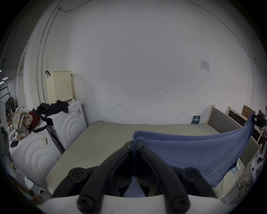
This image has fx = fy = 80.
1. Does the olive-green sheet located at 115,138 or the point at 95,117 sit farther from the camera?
point at 95,117
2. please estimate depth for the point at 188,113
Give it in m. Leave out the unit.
1.075
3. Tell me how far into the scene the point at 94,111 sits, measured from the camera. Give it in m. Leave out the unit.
1.201
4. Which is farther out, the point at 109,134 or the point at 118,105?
point at 118,105
